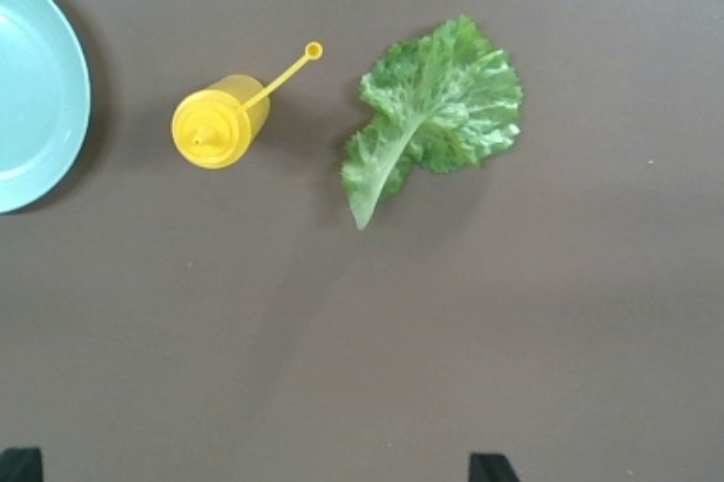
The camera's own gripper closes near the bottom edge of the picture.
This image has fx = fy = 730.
Prompt: What is the forward (approach-axis) distance from the jaw tips to the yellow squeeze bottle at column 220, row 119, in millimetres?
Response: 269

Prompt: What is the forward (approach-axis) distance from the jaw tips to the green lettuce leaf at column 441, row 90, in millimetres?
Response: 399

Prompt: Give me the side offset to the yellow squeeze bottle at column 220, row 119, measured from the fingertips. Measure in millimetres. Positive means right.
Response: -39

Prompt: Identify whether the green lettuce leaf at column 441, row 90 is left or right of the gripper in the image.
Response: right

Prompt: Looking through the wrist camera, do I go up or down to face the yellow squeeze bottle at column 220, row 119 head-on?
Response: up

